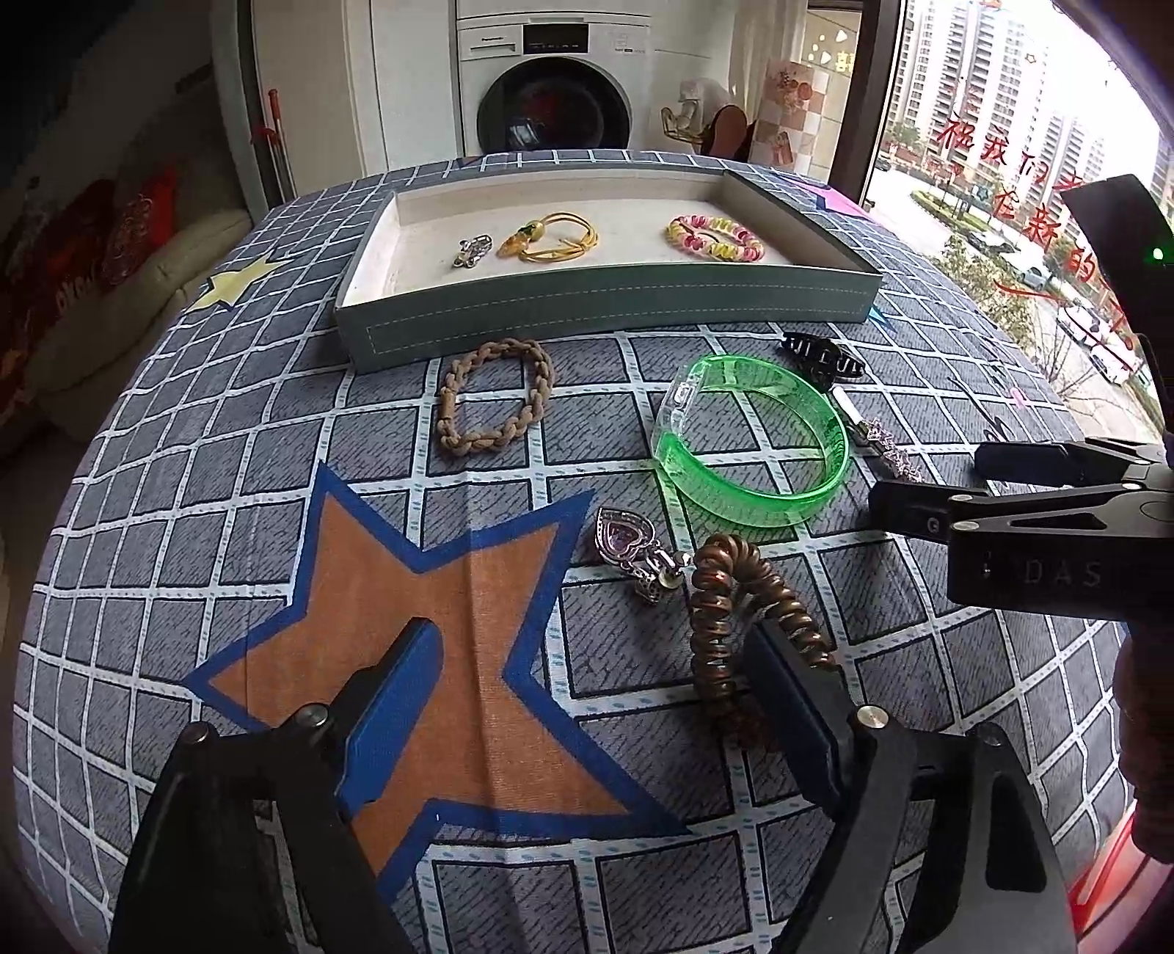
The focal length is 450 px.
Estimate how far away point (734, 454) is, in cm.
16.2
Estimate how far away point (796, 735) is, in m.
0.075
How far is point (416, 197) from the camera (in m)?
0.279
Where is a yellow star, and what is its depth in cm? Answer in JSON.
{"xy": [230, 282], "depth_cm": 27.2}
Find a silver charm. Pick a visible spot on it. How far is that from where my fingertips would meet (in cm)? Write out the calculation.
Where the fingertips would meet: at (591, 619), depth ≈ 13.1 cm
Silver charm: at (625, 541), depth ≈ 13.4 cm
Ahead = object depth − fingertip depth = 13.4 − 13.1 = 0.3 cm
Right of the fingertips ≈ 1.0 cm
Down from the fingertips ≈ -2.3 cm
Total distance = √(ahead² + right² + down²) = √(0.3² + 1.0² + (-2.3)²) = 2.5 cm
